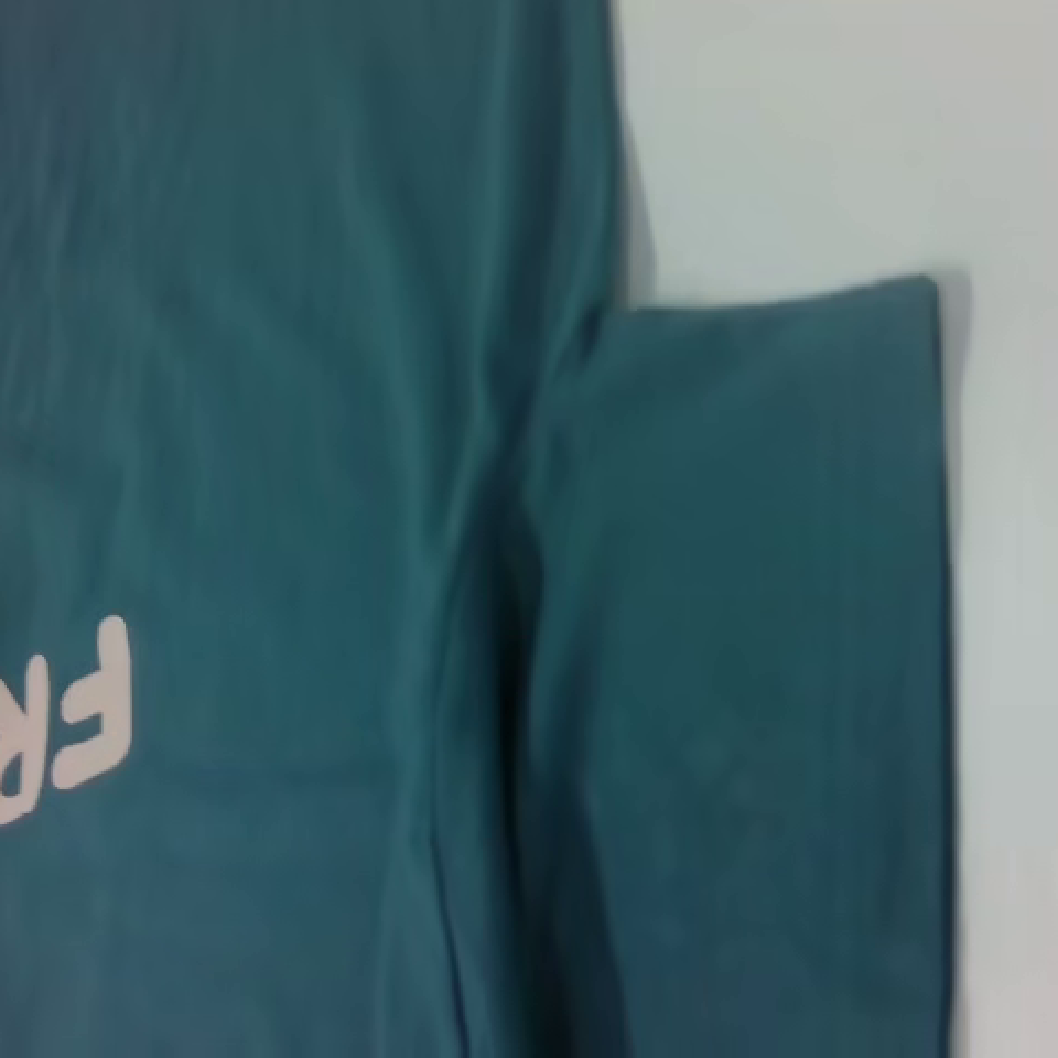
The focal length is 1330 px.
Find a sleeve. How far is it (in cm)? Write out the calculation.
Position in the image: (728, 552)
Endpoints: (529, 675), (948, 668)
Size in pixels = sqrt((948 - 529)**2 + (675 - 668)**2) = 419 px
Real size ~ 9.3 cm
Distance = focal length * real size / size in pixels = 1330 * 9.3 / 419 = 29.5 cm
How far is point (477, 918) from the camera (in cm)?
29.6
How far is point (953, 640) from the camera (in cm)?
26.1
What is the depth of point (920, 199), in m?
0.290
